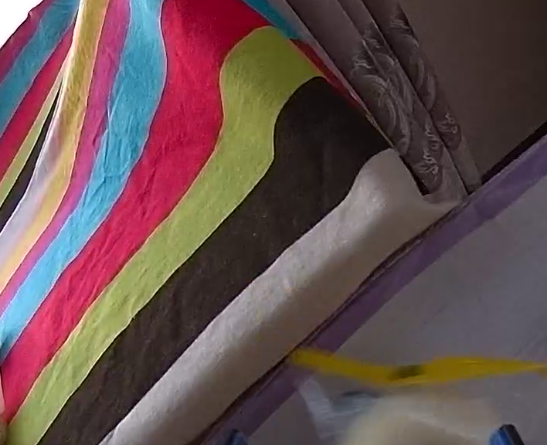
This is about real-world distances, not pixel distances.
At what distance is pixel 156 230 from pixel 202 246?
47 mm

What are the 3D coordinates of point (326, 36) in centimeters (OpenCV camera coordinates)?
(5.3, -22.4, 53.9)

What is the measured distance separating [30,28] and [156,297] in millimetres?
564

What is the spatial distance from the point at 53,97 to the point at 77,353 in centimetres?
38.1

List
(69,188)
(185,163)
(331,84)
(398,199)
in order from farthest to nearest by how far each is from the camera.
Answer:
1. (69,188)
2. (185,163)
3. (331,84)
4. (398,199)

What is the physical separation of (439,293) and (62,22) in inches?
23.55

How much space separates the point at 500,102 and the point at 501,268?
64.4 centimetres

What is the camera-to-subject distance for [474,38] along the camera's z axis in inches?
25.32

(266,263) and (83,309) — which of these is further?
(83,309)

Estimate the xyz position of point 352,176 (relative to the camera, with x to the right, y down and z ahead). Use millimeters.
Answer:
(28, -17, 171)

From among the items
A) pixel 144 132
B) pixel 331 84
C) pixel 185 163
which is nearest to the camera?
pixel 331 84

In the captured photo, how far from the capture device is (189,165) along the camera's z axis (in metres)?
0.251

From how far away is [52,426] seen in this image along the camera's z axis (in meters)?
0.217

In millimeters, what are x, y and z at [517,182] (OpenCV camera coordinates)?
(92, -18, 167)

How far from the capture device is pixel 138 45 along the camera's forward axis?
289 mm

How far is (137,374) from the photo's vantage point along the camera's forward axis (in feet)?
0.627

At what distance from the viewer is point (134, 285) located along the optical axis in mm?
231

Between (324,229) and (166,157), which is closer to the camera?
(324,229)

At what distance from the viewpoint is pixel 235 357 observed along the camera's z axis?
166 mm

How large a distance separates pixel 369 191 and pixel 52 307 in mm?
226

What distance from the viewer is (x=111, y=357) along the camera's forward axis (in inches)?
8.29

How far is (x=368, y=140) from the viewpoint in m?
0.175

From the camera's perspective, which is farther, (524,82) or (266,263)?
(524,82)
